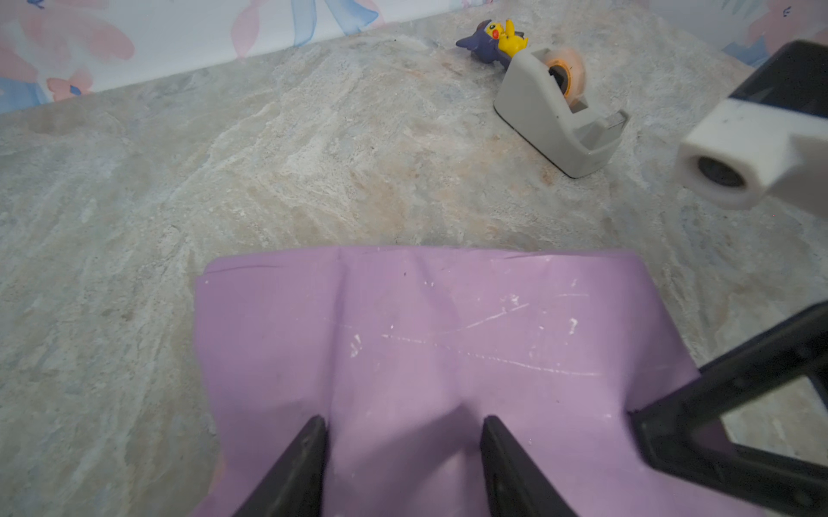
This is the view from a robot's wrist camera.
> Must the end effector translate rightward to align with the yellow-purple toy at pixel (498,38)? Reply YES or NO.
YES.
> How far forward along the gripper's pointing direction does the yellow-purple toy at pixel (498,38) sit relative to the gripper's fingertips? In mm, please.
That'd be 331 millimeters.
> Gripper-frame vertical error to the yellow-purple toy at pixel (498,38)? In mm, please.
Move the gripper 154 millimeters up.
